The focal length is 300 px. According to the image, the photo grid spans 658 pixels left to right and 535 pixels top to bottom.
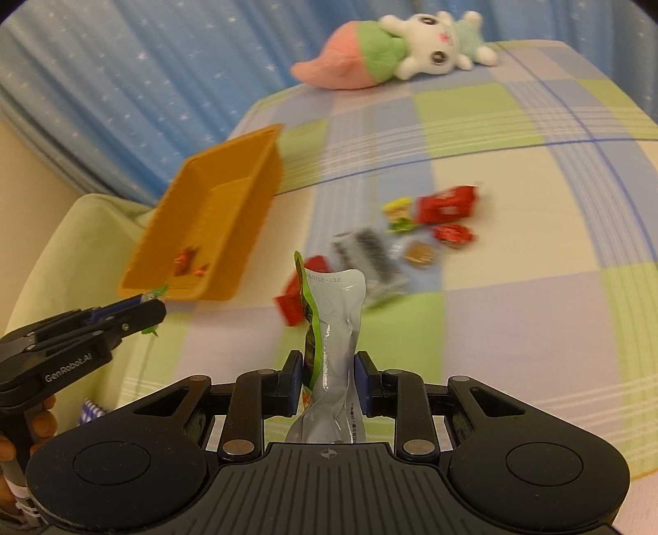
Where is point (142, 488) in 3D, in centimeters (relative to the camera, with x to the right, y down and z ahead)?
(-3.4, 3.7, 3.9)

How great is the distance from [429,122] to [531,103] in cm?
16.2

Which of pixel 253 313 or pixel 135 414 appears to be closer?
pixel 135 414

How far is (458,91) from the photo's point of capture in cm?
37.8

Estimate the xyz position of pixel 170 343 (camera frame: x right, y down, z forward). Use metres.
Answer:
(-0.206, 0.076, 0.359)

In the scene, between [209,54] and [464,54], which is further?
[209,54]

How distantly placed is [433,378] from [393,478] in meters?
0.181

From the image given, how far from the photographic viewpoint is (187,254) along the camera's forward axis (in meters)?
0.415

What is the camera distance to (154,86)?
67.5cm

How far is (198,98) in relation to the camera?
756 mm

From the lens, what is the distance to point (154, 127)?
2.898 ft

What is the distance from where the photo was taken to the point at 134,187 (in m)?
1.083

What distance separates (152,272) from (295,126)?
353mm

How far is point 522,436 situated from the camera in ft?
0.177

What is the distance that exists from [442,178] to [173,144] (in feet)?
3.436

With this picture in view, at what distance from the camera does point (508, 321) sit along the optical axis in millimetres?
208

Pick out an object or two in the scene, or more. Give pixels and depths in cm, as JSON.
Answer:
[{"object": "packets", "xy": [398, 215], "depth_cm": 29.2}, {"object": "tray", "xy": [251, 197], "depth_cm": 35.1}, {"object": "tall silver-and-green pouch", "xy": [332, 349], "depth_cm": 13.4}]

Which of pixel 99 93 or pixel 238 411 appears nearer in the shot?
pixel 238 411
